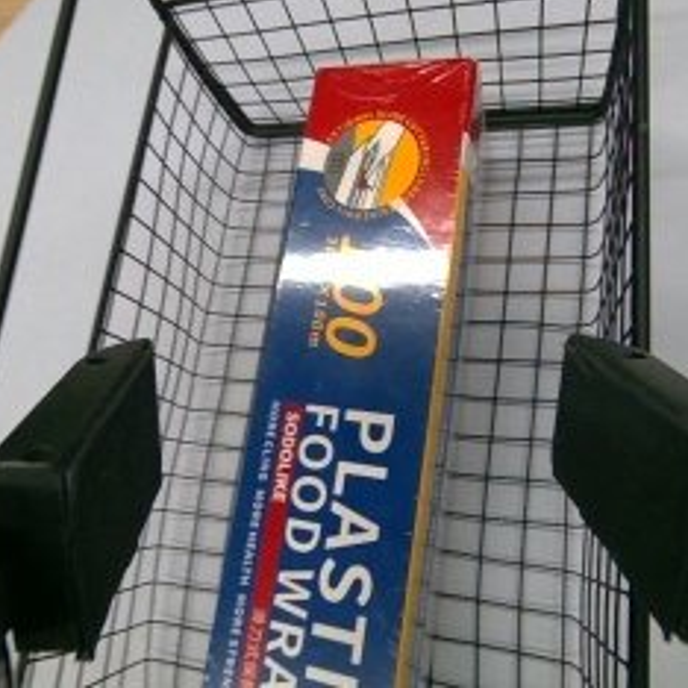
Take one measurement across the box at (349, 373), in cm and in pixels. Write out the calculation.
Actual size ≈ 5.2 cm
Opposite edges: (262, 362), (443, 385)
Apparent size = √((443 - 262)² + (385 - 362)²) = 182 px
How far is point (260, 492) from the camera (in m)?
0.18
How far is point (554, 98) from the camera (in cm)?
23.9
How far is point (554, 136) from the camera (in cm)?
23.8
